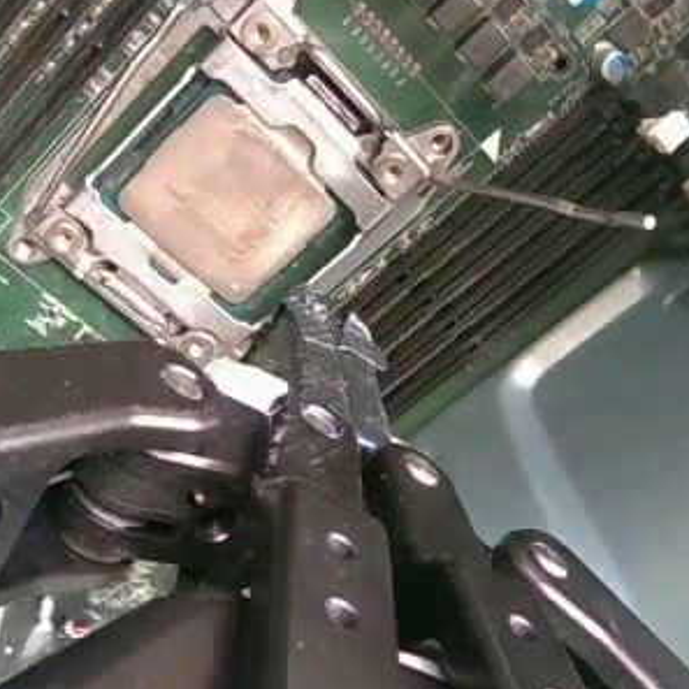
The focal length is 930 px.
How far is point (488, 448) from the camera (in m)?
0.248
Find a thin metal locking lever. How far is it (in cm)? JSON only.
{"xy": [564, 207], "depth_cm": 22.9}
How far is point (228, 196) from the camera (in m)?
0.226
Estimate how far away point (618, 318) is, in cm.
24.7
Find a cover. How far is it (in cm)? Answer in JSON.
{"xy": [279, 28], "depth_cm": 20.8}
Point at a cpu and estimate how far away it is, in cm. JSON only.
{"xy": [233, 196], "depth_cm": 22.6}
